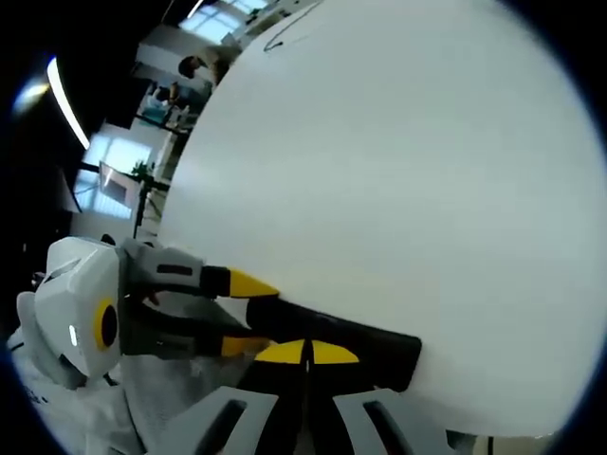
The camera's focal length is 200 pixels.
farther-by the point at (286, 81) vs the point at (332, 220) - 0.10 m
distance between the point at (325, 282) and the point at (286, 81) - 0.33 m
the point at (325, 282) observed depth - 0.15 m
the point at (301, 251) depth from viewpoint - 0.17 m
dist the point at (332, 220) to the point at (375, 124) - 0.10 m
